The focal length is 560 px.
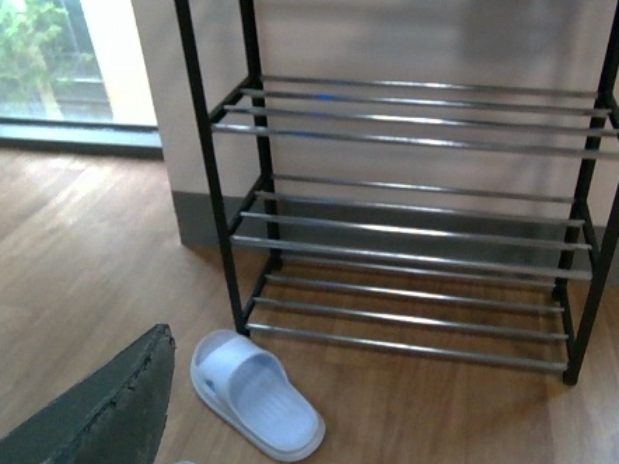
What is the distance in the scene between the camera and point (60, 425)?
0.08m

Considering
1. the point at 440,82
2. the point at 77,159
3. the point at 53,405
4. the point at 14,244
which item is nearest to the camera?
the point at 53,405

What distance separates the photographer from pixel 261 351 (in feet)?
2.41

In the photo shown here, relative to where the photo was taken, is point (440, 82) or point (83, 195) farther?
point (83, 195)

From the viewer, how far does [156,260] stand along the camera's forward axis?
1.06 metres

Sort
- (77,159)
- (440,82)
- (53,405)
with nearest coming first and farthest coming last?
(53,405)
(440,82)
(77,159)

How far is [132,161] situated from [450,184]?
84.3 centimetres

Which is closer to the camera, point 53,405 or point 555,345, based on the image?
point 53,405

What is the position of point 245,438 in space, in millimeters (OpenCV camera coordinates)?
(-79, 261, 721)

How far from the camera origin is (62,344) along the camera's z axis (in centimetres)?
88.9

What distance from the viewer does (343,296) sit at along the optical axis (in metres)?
0.91

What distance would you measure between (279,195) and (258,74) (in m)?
0.21

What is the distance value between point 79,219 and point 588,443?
1016 millimetres

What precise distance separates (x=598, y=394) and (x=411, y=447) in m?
0.27

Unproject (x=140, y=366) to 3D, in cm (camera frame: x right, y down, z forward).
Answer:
(-2.5, 2.0, 8.8)

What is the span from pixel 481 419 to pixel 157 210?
79.0 centimetres

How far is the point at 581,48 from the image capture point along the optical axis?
653mm

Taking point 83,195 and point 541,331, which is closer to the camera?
point 541,331

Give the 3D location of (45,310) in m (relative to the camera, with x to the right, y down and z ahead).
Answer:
(-0.431, 0.129, 0.957)

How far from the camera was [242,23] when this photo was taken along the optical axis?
753 millimetres

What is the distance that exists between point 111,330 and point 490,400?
583 millimetres

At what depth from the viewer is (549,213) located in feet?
2.80

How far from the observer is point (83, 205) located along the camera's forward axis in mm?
1234
